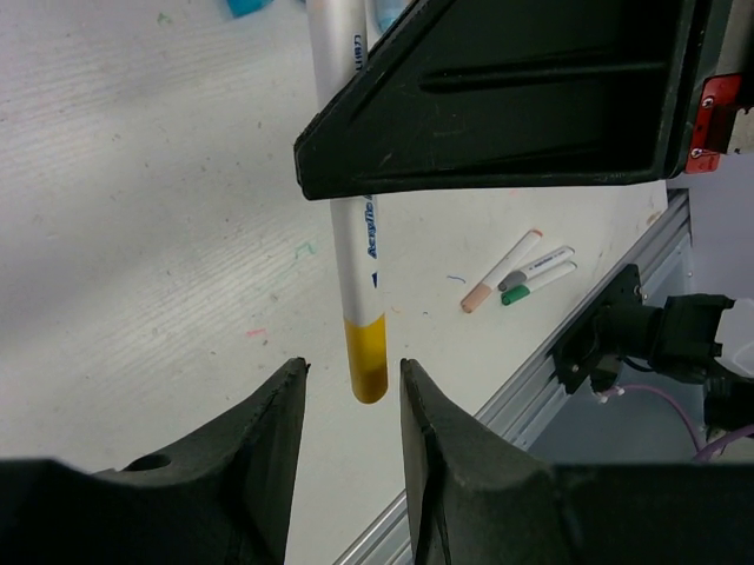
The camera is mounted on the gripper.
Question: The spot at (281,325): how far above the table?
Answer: 0.0 cm

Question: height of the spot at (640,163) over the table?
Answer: 22.7 cm

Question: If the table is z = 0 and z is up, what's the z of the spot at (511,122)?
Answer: 20.8 cm

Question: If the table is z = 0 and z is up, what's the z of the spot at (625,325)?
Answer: 4.9 cm

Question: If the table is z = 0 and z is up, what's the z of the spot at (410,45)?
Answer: 19.7 cm

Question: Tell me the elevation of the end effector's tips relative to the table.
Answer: 15.4 cm

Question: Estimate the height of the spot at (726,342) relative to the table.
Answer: 14.5 cm

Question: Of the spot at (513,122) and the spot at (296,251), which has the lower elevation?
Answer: the spot at (296,251)

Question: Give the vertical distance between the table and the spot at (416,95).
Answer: 19.6 cm

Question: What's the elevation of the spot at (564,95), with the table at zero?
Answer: 21.6 cm

